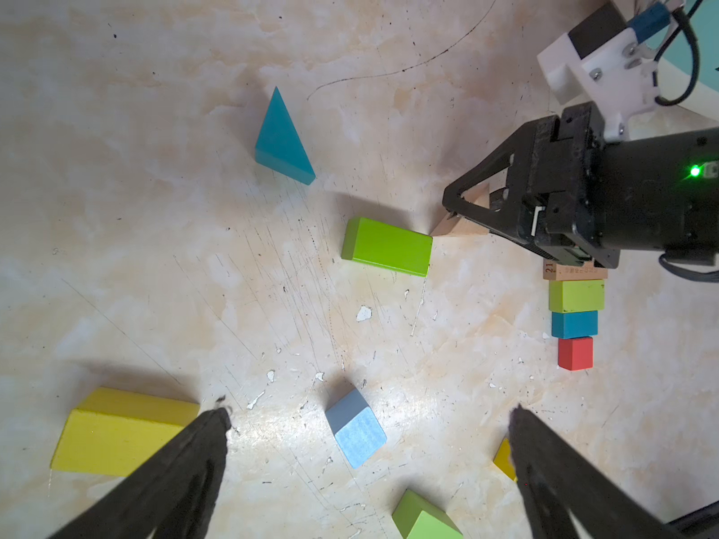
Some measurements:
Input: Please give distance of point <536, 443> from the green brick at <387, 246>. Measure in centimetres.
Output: 14.5 centimetres
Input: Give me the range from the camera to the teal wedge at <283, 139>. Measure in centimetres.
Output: 18.6 centimetres
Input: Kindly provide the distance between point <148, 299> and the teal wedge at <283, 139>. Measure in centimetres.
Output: 12.7 centimetres
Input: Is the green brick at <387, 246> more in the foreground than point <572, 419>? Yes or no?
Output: Yes
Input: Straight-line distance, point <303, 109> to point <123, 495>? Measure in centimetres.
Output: 21.7 centimetres
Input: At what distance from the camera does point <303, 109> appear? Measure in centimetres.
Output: 21.8 centimetres
